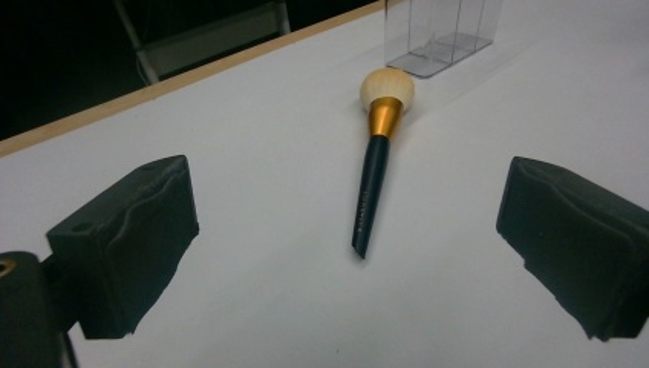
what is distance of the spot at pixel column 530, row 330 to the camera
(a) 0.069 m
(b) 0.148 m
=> (b)
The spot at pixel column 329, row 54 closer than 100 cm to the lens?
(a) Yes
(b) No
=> (a)
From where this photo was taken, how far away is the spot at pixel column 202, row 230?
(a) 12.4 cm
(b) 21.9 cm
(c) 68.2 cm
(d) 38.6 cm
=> (b)
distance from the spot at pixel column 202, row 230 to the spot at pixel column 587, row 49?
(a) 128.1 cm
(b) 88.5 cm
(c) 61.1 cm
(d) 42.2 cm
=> (d)
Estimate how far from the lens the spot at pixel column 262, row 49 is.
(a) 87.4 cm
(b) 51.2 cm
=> (b)
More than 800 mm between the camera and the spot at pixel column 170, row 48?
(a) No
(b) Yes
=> (b)
